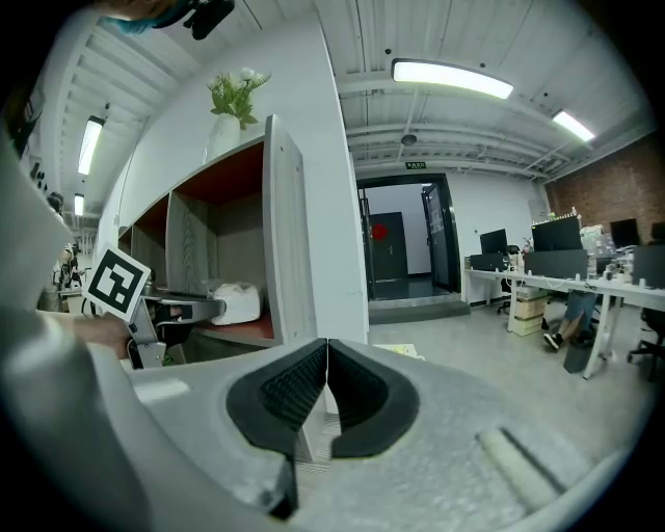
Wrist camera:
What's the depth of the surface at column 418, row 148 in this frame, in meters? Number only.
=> 2.08
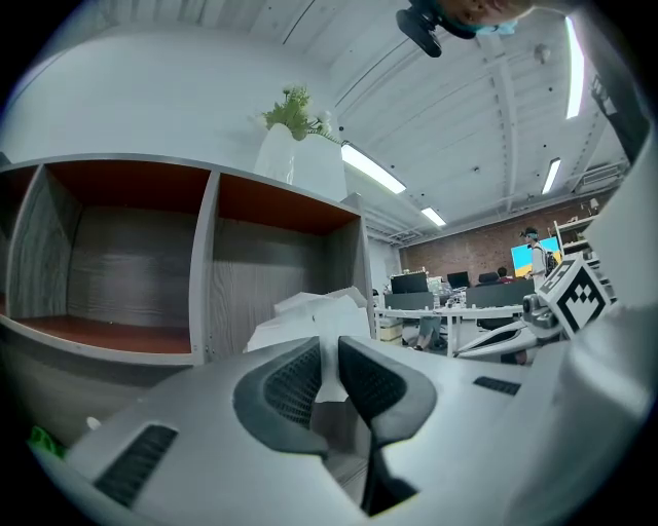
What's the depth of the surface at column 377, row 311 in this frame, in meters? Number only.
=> 2.46
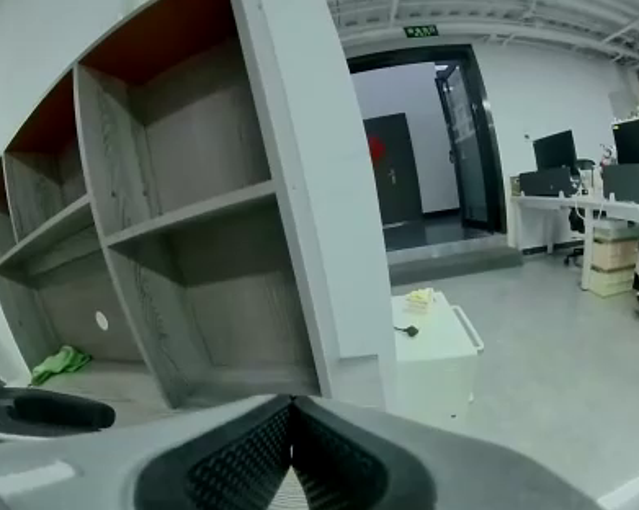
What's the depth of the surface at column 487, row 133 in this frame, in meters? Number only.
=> 2.50
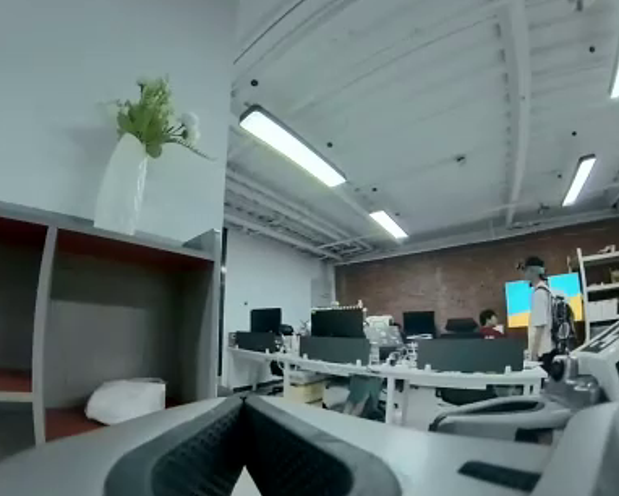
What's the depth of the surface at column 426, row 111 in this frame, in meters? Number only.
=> 2.05
